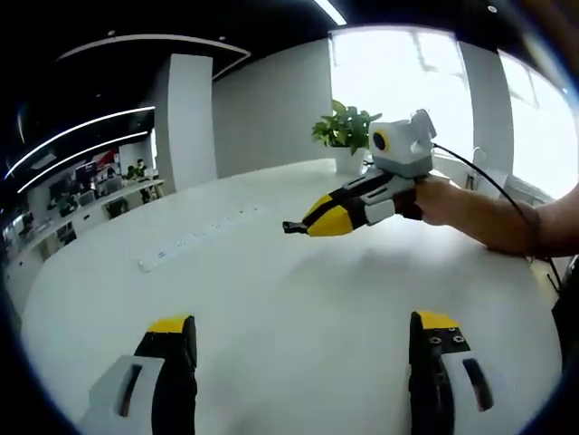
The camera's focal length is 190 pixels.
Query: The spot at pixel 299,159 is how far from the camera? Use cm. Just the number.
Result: 248.0
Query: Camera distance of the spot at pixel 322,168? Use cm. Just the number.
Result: 107.1
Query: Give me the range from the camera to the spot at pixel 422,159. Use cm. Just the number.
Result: 17.5
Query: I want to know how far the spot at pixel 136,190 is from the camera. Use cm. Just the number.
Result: 163.8
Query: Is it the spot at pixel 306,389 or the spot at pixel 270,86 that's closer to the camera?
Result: spot at pixel 306,389
